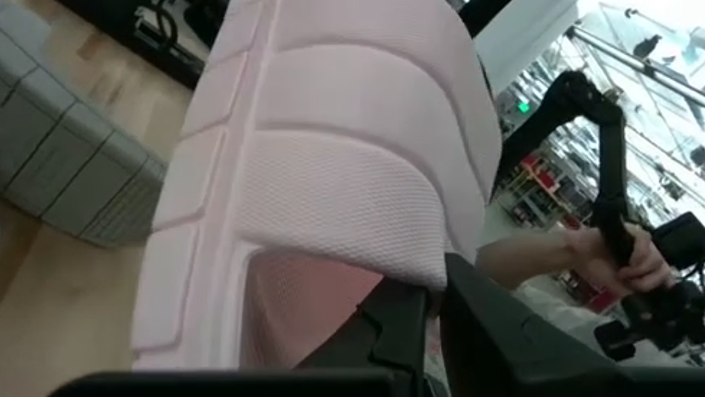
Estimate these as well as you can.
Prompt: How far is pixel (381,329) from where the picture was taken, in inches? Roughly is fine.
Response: approx. 3 in

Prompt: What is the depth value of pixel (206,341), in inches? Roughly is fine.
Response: approx. 4 in

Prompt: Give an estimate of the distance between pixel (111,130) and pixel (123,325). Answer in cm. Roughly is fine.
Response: approx. 13 cm

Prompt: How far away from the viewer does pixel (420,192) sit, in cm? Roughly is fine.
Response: approx. 10 cm

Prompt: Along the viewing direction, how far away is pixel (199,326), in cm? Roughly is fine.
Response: approx. 9 cm

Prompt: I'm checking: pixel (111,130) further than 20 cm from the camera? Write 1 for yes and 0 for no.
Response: 1

